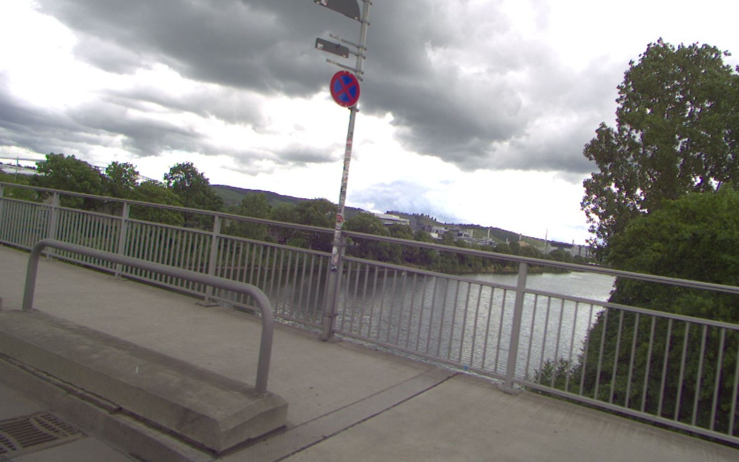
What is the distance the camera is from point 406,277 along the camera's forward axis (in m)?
5.55

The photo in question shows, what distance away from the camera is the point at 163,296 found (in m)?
7.91

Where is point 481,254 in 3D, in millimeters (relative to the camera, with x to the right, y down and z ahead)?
(1168, 241, 5130)

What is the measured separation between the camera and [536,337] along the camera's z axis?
4.81 meters

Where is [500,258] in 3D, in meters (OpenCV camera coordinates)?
(1.33, 0.27, 4.98)

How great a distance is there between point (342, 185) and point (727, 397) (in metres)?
12.3

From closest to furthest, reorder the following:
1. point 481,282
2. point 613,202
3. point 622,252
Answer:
1. point 481,282
2. point 622,252
3. point 613,202

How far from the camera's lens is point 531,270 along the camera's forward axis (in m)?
4.83

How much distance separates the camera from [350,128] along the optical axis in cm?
591

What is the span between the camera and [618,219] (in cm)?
3355

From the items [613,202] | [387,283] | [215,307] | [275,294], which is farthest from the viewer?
[613,202]

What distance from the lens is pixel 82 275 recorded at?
9.00m

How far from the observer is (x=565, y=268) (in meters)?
4.67

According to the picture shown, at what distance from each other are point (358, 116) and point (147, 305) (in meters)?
3.82

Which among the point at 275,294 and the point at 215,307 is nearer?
the point at 275,294

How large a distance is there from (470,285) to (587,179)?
122ft

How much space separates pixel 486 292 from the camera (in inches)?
201

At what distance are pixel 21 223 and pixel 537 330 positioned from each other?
1054 cm

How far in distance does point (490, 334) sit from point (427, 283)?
86 centimetres

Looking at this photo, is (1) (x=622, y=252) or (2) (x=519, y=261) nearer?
(2) (x=519, y=261)

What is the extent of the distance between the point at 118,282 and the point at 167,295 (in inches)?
47.3

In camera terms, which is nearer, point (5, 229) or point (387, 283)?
point (387, 283)

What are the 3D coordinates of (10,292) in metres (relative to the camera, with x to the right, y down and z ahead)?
(-4.84, 0.80, 6.99)
